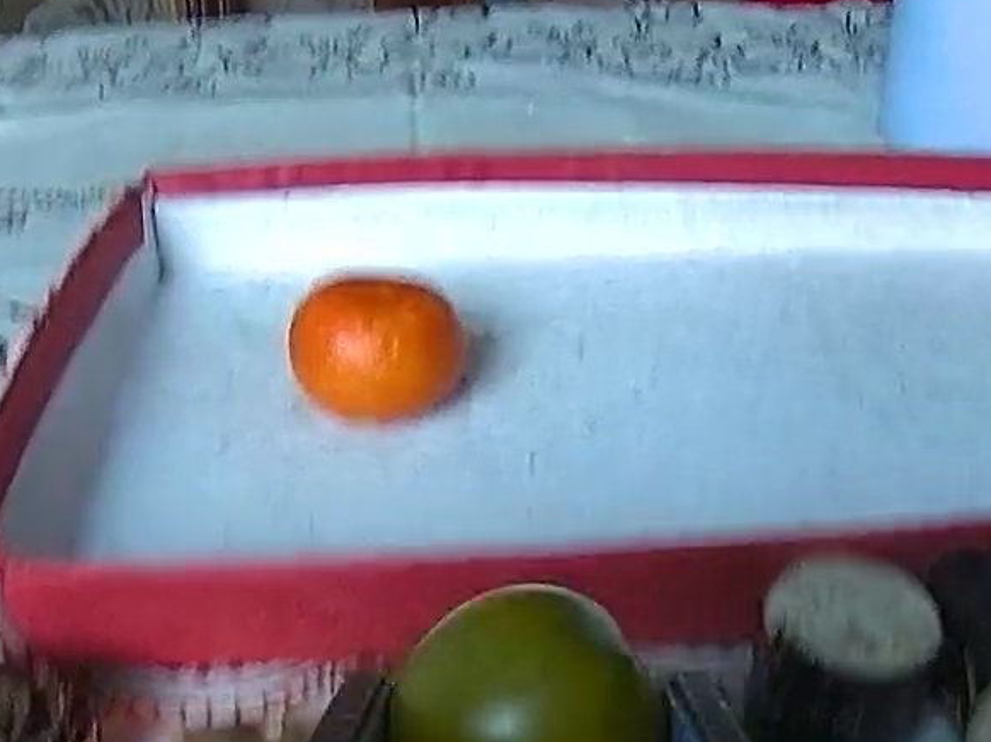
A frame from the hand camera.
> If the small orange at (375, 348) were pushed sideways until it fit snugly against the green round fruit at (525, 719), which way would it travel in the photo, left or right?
right
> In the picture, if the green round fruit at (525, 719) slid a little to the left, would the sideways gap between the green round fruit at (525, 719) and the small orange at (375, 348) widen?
no
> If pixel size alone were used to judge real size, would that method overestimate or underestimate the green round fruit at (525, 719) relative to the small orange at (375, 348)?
overestimate
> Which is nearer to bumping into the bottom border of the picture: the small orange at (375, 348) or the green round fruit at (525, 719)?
the green round fruit
